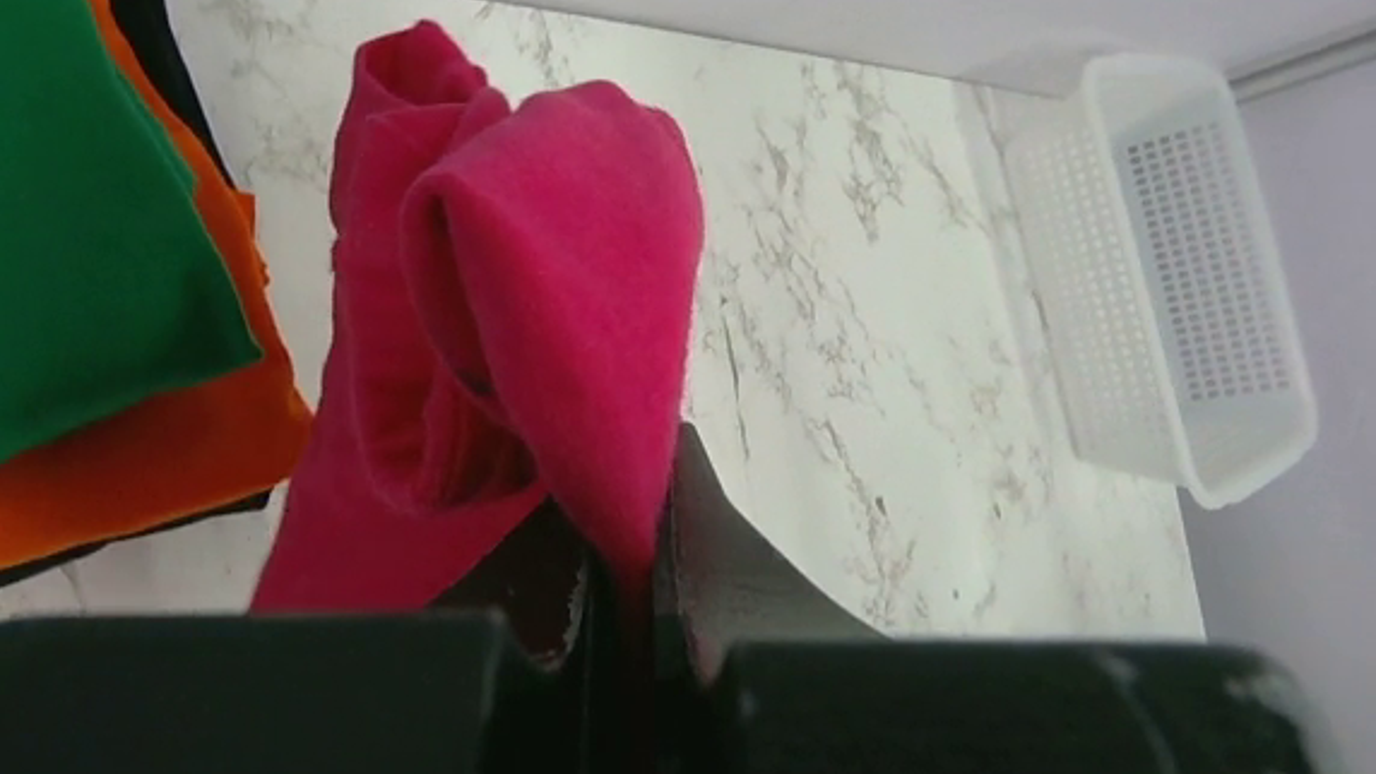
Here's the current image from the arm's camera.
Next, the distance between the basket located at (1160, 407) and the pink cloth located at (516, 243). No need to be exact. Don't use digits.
seventy-one centimetres
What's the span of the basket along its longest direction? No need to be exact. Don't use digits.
thirty-four centimetres
